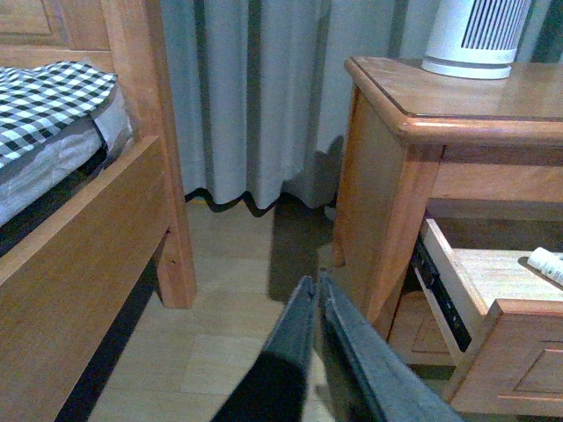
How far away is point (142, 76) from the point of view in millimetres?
479

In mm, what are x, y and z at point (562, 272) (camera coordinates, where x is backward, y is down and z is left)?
(-363, 60, -294)

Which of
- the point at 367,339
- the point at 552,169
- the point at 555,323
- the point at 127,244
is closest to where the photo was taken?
the point at 367,339

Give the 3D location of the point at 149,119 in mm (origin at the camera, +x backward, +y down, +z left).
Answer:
(-512, -142, 192)

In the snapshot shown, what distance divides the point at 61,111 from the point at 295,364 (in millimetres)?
391

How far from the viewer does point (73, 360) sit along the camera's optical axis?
33.7 cm

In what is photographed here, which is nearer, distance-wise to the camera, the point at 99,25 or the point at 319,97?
the point at 99,25

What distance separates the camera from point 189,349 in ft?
2.203

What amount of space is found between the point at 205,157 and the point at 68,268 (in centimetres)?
73.7

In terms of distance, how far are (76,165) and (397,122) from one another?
1.130 ft

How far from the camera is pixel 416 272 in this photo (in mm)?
422

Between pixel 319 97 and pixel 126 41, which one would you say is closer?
pixel 126 41

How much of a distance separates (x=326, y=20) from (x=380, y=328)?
69.7 centimetres

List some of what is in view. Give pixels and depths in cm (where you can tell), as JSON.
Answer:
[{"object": "bottle", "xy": [547, 265], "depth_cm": 37.2}, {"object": "nightstand", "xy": [457, 98]}]

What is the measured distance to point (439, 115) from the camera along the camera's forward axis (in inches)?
13.12

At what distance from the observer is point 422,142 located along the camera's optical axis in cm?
34.1

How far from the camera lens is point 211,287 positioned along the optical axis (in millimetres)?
819

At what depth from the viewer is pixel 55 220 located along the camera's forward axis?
315 millimetres
